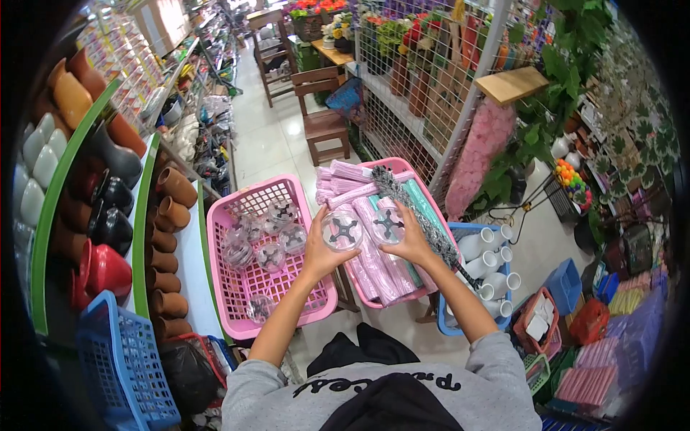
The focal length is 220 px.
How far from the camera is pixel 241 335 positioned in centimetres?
43.4

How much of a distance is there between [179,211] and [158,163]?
0.27m

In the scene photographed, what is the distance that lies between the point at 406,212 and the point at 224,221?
56.0 cm

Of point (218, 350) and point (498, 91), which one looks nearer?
point (498, 91)

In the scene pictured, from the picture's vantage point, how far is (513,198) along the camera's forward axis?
4.754ft

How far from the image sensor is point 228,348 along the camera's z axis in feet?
2.08

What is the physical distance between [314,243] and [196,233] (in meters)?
0.76

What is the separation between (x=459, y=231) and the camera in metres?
0.84

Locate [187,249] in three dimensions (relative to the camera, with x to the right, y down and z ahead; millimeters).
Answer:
(-741, 165, 795)

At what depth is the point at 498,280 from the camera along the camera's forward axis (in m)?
0.60

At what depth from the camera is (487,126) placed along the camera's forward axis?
1.732 feet

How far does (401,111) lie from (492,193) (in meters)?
0.58

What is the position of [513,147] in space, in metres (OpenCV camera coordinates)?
(0.547, -0.221, 0.564)

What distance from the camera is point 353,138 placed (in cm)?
175.7

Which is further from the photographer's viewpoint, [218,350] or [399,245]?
[218,350]

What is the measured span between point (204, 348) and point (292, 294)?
43.8 centimetres

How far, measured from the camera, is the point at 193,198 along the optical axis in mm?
896

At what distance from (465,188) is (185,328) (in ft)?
4.10

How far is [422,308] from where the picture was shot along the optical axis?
1264 mm

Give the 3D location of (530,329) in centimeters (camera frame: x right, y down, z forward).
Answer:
(104.0, 67.1, 81.0)
